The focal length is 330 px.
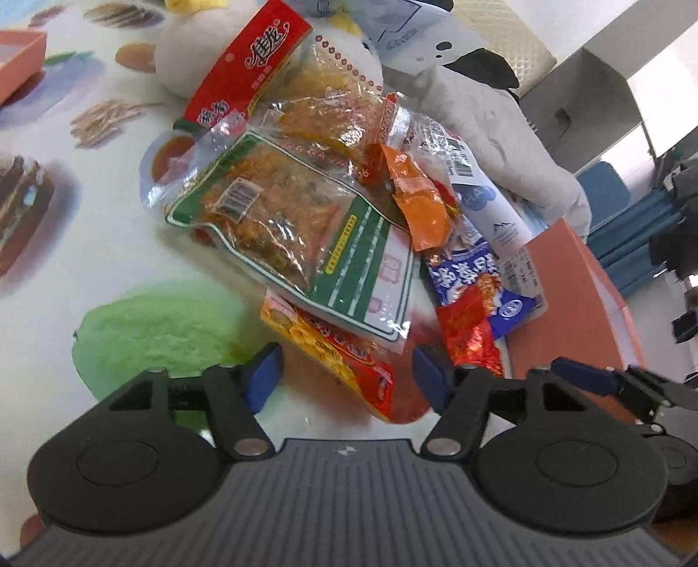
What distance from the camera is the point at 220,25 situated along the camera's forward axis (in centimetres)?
16.2

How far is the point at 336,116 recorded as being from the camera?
23.6cm

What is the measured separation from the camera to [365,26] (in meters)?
0.261

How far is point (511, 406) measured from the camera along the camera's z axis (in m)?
0.087

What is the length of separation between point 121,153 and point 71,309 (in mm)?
111

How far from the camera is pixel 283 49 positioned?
0.611 ft

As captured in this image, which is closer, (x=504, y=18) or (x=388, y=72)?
(x=388, y=72)

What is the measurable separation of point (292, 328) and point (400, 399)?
0.336ft

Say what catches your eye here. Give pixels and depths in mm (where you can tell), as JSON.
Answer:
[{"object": "white plush toy", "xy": [183, 47], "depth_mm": 165}, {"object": "white tube", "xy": [497, 214], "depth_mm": 378}, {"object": "red-and-yellow snack packet", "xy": [331, 344], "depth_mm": 164}, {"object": "red-labelled clear bag", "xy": [248, 65]}, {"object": "tabletop", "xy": [52, 261]}, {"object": "large clear green-trimmed pouch", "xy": [287, 222]}]

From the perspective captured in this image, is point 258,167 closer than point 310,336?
No

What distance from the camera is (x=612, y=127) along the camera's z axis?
4.572ft

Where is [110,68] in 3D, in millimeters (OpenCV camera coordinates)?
(-210, -181, 185)

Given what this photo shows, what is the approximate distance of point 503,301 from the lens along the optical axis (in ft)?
1.051

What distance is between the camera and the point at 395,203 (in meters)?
0.243

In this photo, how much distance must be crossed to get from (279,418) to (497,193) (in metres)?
0.367

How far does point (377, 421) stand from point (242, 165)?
7.03 inches

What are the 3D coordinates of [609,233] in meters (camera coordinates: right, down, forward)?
(2.049, -0.315, 1.955)

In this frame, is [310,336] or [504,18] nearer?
[310,336]
